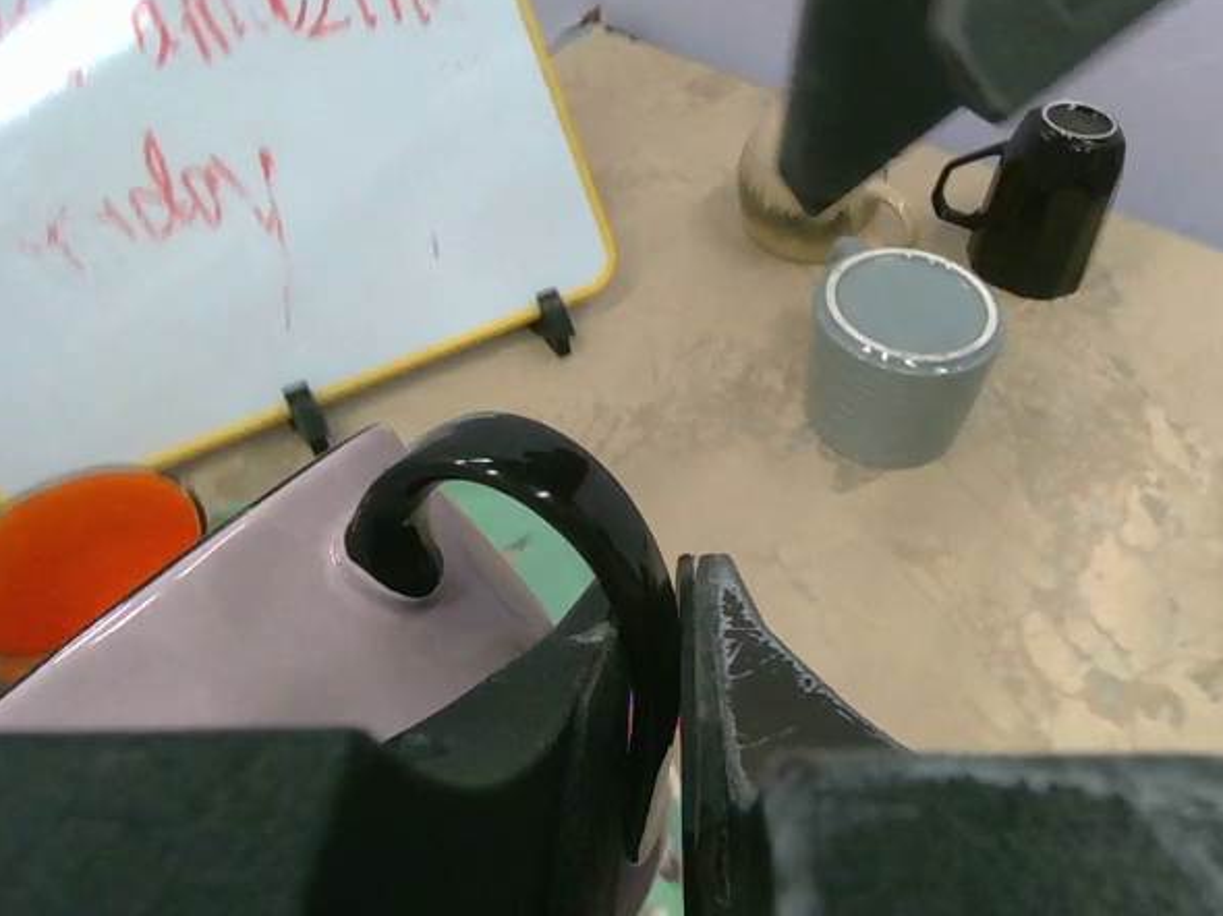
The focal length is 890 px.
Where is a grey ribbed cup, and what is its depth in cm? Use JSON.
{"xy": [906, 313], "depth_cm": 47.0}
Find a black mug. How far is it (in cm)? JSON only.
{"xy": [1035, 222], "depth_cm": 57.6}
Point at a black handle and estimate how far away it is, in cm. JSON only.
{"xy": [504, 450], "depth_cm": 11.0}
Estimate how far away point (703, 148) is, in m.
0.719
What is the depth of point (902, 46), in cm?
15.5
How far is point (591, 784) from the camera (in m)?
0.088
